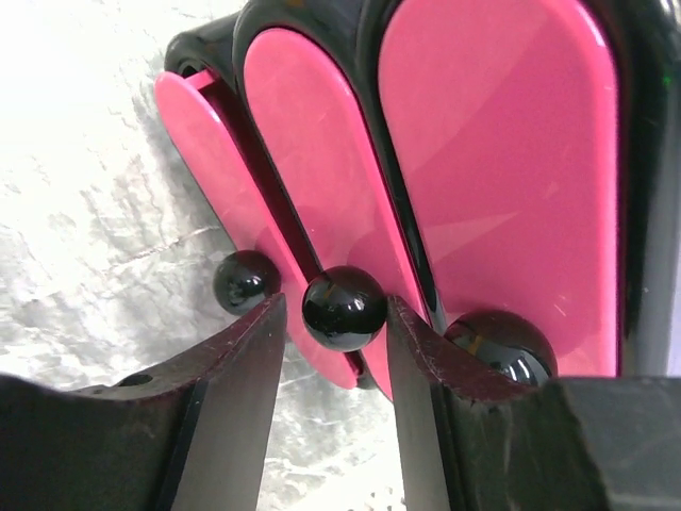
deeper of pixel x=345, y=122 and pixel x=200, y=230 = Pixel x=200, y=230
camera range to pixel x=18, y=203 = 15.6 centimetres
farthest of pixel x=263, y=59 and pixel x=229, y=87 = Pixel x=229, y=87
depth of pixel x=443, y=398 = 6.3 centimetres
